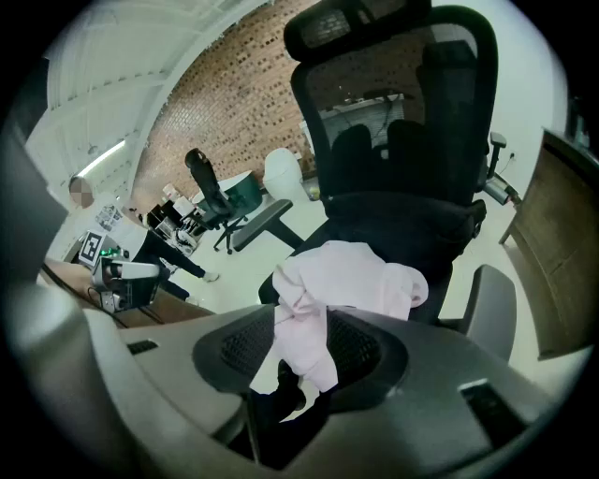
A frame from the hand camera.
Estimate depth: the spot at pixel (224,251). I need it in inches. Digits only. 67.6
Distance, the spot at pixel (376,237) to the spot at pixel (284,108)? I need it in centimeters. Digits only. 194.5
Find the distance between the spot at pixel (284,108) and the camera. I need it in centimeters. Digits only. 139.6
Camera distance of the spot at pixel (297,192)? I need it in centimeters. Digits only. 171.5
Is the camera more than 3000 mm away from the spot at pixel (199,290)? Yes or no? no
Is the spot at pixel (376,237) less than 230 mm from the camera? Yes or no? no
